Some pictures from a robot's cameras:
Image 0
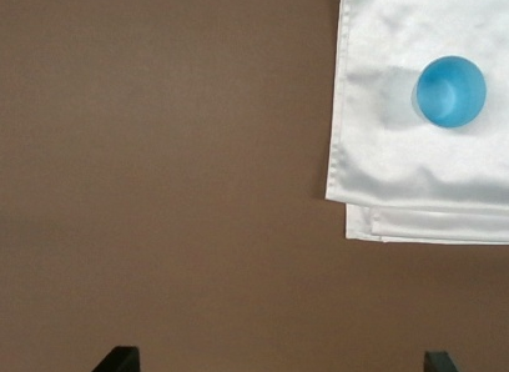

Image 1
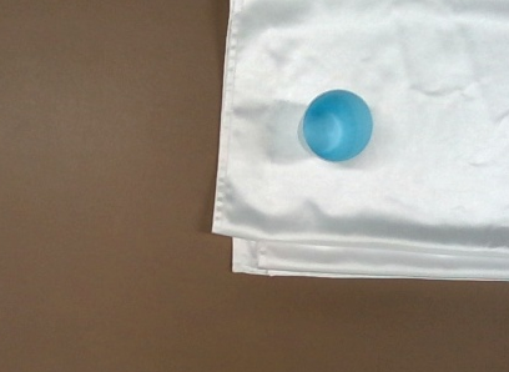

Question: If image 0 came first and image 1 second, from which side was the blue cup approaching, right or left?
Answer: right

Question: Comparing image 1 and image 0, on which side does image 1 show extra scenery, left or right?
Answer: right

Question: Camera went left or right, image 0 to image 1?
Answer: right

